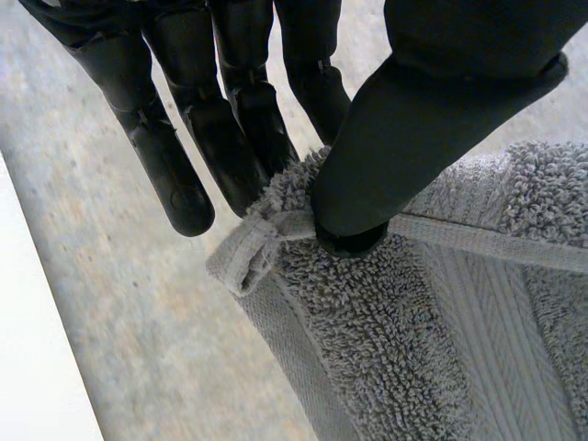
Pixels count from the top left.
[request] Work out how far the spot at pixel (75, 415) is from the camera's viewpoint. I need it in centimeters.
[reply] 49.3 cm.
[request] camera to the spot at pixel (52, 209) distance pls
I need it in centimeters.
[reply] 60.4 cm.
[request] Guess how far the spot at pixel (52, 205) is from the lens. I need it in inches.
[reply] 23.8 in.
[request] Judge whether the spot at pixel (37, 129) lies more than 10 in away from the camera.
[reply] Yes.
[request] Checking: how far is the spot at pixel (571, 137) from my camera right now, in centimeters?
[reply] 68.7 cm.
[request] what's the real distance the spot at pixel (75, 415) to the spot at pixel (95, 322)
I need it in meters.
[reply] 0.136 m.
